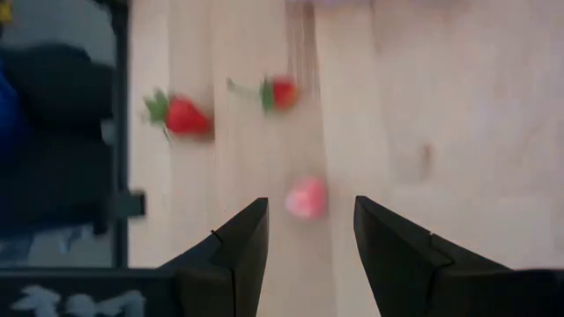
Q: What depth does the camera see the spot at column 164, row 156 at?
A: The spot at column 164, row 156 appears at a camera distance of 261 mm.
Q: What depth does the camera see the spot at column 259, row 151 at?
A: The spot at column 259, row 151 appears at a camera distance of 237 mm.
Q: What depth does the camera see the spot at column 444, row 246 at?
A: The spot at column 444, row 246 appears at a camera distance of 66 mm.
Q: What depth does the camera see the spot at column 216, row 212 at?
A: The spot at column 216, row 212 appears at a camera distance of 243 mm.
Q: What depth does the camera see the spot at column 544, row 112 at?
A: The spot at column 544, row 112 appears at a camera distance of 186 mm.
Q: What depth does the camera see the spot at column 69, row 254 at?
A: The spot at column 69, row 254 appears at a camera distance of 791 mm.
